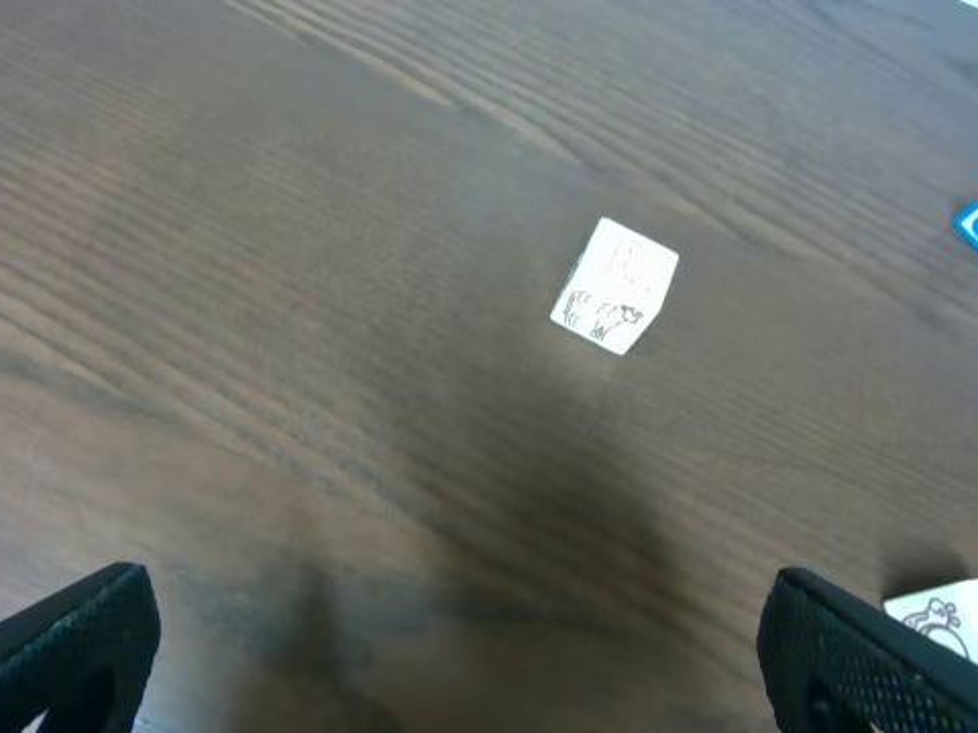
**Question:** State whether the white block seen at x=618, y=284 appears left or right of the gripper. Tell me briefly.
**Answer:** Relative to the end effector, the white block seen at x=618, y=284 falls on the right.

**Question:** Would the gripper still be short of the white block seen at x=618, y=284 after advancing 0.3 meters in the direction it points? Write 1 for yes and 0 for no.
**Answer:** 0

